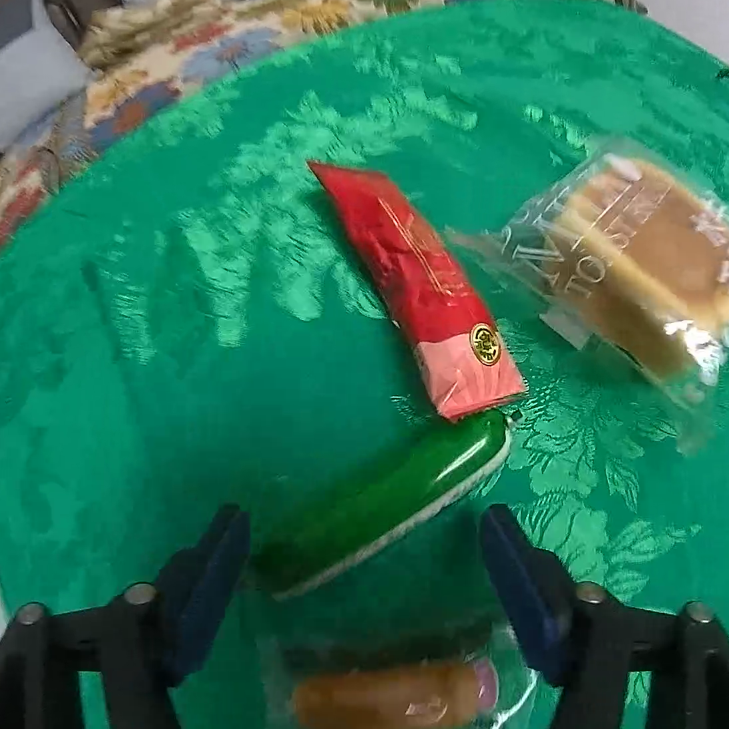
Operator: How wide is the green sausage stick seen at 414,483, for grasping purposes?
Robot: 2.4 centimetres
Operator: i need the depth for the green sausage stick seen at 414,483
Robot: 12.1 centimetres
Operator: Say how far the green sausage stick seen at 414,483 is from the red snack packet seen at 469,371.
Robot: 3.9 centimetres
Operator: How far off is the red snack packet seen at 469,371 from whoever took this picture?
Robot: 12.7 centimetres
